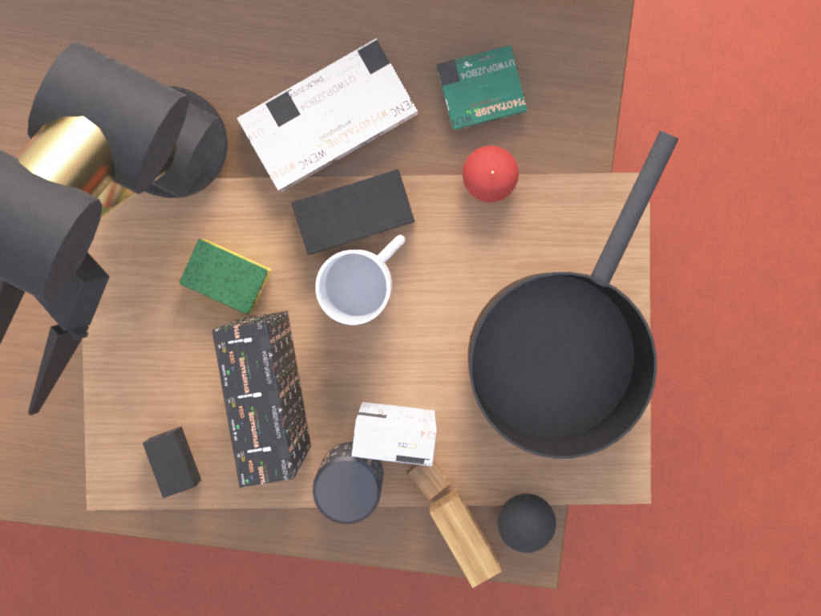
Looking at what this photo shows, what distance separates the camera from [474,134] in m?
1.473

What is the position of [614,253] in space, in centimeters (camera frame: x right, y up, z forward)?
(21.5, 5.7, 135.6)

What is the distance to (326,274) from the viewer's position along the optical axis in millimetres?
1466

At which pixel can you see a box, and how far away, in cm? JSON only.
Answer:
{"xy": [353, 212], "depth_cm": 143.1}

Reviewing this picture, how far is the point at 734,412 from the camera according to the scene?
209.7cm

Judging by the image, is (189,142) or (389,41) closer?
(189,142)

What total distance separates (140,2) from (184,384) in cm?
44.0

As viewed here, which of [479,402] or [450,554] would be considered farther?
[450,554]

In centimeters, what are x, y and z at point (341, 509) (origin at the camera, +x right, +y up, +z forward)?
(-7.4, -21.6, 138.1)

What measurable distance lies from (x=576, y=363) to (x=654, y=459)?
2.236ft

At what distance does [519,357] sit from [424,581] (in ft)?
2.467

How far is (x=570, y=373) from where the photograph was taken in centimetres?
147.9

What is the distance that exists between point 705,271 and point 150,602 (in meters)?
1.058

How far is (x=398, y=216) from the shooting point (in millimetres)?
1431

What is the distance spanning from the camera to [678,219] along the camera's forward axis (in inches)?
81.99

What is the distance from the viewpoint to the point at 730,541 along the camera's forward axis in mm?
2107

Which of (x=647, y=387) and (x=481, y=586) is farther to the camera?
(x=481, y=586)

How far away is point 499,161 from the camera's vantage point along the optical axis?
141.7 cm
